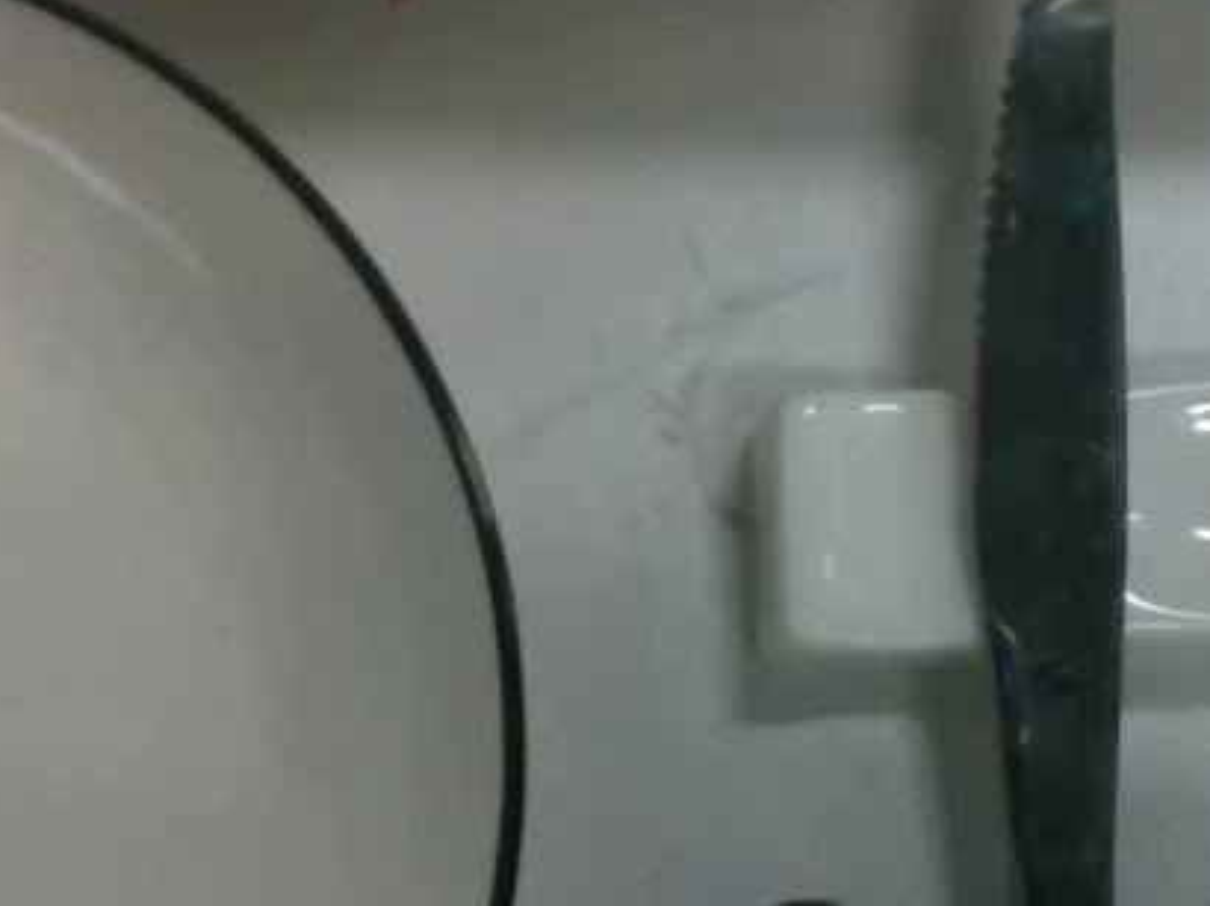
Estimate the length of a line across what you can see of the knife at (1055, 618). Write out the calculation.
Actual size ≈ 1.5 cm
Edge pixels: (984, 618), (1122, 618)
Size in the image = 1122 − 984 = 138 px
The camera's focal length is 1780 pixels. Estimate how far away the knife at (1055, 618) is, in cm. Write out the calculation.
Distance = focal length × actual size ÷ size in the image = 1780 × 1.5 ÷ 138 = 19.3 cm
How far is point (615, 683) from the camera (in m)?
0.209
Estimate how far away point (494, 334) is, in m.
0.215
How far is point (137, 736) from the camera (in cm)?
20.4
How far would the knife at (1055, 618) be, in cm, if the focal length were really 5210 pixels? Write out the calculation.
Distance = focal length × actual size ÷ size in the image = 5210 × 1.5 ÷ 138 = 56.6 cm
